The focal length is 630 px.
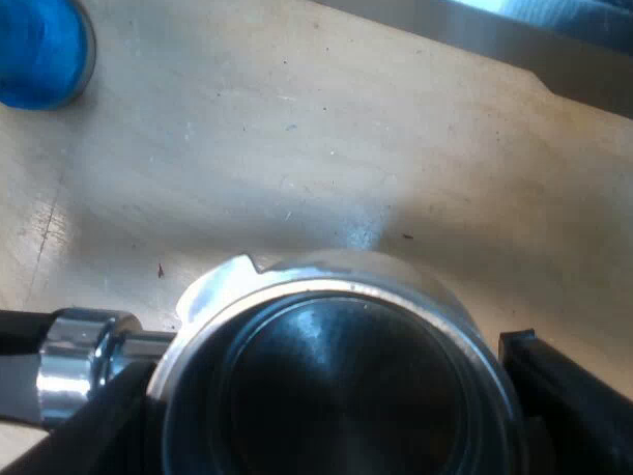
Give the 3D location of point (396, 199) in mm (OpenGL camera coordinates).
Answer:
(30, 14, -241)

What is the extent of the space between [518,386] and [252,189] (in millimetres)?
164

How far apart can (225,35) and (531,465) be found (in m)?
0.204

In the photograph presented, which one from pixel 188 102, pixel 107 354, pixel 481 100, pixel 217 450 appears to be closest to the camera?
pixel 217 450

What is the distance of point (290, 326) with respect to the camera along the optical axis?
0.377ft

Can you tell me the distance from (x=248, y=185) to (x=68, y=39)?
8.8cm

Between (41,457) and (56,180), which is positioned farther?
(56,180)

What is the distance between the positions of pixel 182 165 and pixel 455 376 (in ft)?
0.570

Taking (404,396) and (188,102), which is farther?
(188,102)

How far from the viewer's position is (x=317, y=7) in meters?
0.243

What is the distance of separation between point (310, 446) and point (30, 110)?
205 mm

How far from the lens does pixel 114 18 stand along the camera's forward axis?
260 millimetres

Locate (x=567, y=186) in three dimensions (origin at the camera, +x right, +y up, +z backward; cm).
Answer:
(9.0, 1.8, -22.8)

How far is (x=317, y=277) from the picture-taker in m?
0.097

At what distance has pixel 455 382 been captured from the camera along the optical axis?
0.113m

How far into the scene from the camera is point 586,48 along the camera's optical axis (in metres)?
0.178

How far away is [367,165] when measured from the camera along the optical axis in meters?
0.242

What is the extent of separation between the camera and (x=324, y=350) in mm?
115

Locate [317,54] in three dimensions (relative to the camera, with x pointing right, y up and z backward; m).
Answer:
(0.000, 0.070, -0.244)

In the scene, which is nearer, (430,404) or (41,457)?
(41,457)

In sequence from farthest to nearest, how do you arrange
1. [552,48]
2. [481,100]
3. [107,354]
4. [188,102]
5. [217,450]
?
[188,102] > [481,100] > [552,48] > [107,354] > [217,450]

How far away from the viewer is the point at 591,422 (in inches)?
3.19

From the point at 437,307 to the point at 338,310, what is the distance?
24 mm
